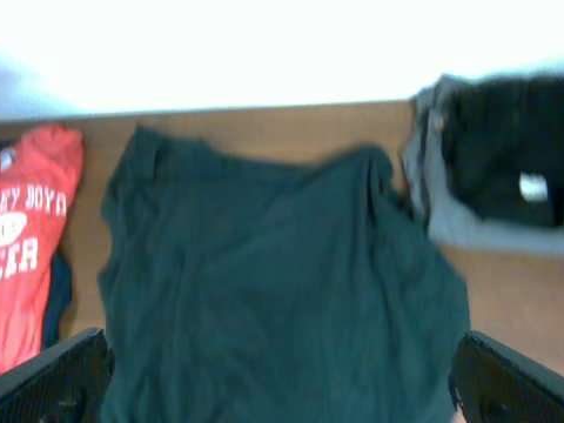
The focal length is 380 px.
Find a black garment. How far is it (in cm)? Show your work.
Pixel: (286, 294)
Opposite edges: (100, 275), (456, 275)
Apparent size = 456 - 100 = 356 px
True size ≈ 56.3 cm
Depth = focal length × true size / apparent size = 380 × 56.3 / 356 = 60.1 cm
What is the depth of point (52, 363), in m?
0.07
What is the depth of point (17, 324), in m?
0.63
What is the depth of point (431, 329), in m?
0.50
